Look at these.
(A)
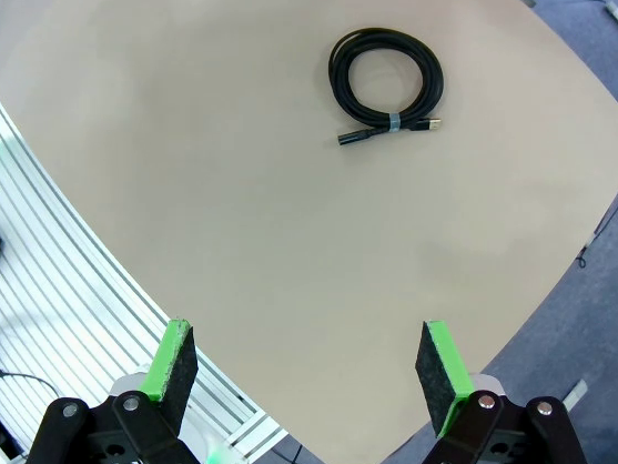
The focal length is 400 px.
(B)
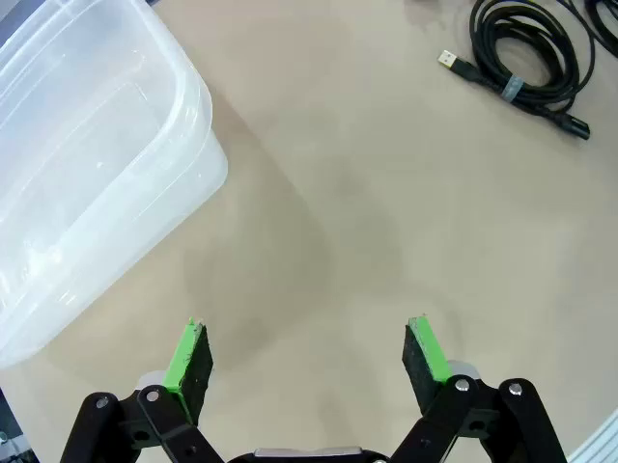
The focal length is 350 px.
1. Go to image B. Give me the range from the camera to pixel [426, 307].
~233 mm.
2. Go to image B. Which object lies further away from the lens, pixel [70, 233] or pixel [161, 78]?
Pixel [161, 78].
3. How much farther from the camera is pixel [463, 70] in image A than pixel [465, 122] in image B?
179 mm.
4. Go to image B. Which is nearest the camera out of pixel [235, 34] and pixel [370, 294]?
Pixel [370, 294].
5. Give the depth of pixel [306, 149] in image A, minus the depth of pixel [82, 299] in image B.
204 mm.
